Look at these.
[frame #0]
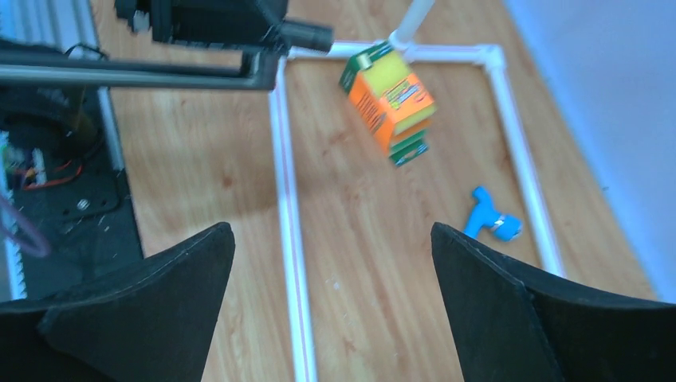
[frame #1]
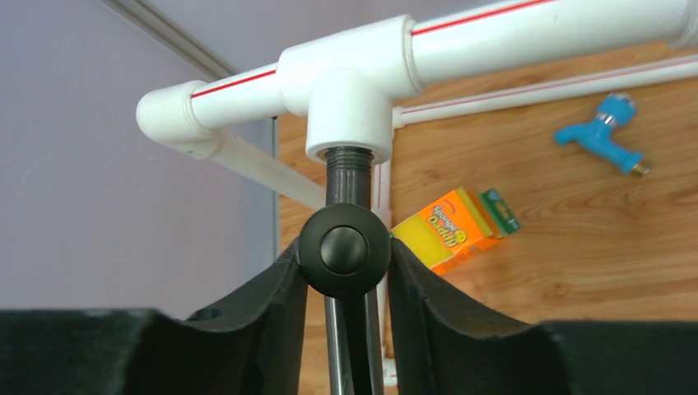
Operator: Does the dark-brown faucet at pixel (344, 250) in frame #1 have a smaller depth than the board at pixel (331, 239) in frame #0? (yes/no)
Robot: yes
